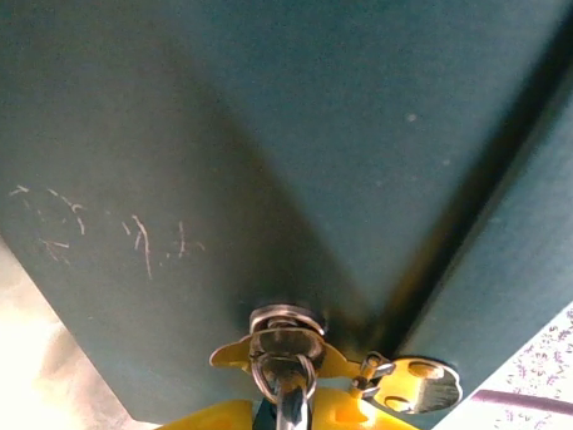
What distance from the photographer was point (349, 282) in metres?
0.076

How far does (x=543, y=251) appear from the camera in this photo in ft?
0.216

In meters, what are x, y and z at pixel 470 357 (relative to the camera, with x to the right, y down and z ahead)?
(0.032, 0.025, 0.085)

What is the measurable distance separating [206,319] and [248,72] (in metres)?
0.055

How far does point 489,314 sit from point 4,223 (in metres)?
0.081

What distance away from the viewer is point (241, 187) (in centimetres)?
6.6

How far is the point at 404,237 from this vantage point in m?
0.067

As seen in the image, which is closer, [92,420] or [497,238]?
[497,238]

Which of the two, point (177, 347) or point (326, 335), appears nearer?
point (326, 335)

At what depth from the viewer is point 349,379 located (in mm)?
89

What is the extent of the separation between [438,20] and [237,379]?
0.284ft

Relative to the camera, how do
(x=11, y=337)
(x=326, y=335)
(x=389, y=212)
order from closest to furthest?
1. (x=389, y=212)
2. (x=326, y=335)
3. (x=11, y=337)

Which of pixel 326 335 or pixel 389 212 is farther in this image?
pixel 326 335

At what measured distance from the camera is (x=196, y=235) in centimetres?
7.6

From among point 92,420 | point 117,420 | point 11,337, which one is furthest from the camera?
point 117,420

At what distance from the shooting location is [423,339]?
0.271 ft

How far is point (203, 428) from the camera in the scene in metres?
0.075

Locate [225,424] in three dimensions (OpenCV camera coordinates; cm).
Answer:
(-1.0, 3.3, 7.6)

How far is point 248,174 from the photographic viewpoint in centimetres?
6.4

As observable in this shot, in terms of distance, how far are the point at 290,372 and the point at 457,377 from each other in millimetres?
33

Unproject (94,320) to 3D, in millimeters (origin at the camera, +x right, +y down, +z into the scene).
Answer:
(-42, 23, 106)
